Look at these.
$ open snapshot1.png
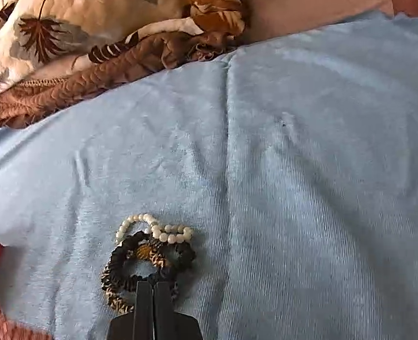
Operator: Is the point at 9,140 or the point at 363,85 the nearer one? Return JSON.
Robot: {"result": "point at 363,85"}
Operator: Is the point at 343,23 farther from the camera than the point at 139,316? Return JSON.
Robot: {"result": true}
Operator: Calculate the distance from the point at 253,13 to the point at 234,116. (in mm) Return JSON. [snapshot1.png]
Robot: {"result_mm": 220}
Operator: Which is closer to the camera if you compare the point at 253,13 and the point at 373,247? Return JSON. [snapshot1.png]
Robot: {"result": "point at 373,247"}
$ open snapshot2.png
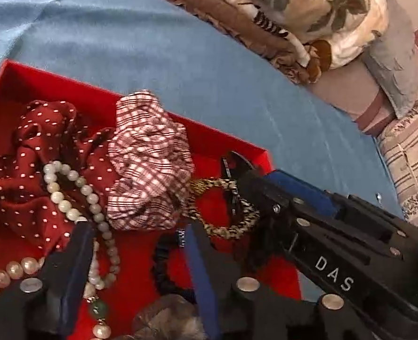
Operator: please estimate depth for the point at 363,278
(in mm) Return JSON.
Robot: {"result_mm": 95}
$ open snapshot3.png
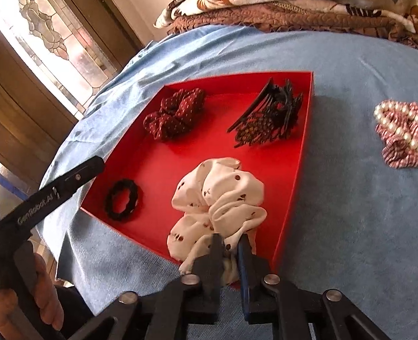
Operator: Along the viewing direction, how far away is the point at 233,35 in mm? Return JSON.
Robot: {"result_mm": 434}
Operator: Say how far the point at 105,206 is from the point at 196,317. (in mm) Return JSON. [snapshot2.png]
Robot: {"result_mm": 79}
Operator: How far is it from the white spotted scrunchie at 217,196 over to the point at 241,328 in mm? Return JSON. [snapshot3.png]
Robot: {"result_mm": 99}
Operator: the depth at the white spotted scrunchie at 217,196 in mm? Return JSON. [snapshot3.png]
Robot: {"result_mm": 128}
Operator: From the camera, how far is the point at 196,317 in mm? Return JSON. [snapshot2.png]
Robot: {"result_mm": 142}
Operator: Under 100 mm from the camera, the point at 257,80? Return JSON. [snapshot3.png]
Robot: {"result": false}
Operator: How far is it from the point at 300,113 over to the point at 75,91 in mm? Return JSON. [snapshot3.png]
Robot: {"result_mm": 1084}
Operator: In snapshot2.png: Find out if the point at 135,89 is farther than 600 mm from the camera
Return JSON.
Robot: {"result": false}
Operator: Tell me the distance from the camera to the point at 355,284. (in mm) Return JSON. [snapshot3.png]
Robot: {"result_mm": 96}
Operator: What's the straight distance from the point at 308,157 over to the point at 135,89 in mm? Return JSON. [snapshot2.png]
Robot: {"result_mm": 291}
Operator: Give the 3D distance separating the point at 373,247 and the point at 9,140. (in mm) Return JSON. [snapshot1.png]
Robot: {"result_mm": 593}
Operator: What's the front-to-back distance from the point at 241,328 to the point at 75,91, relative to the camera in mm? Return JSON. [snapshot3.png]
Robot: {"result_mm": 722}
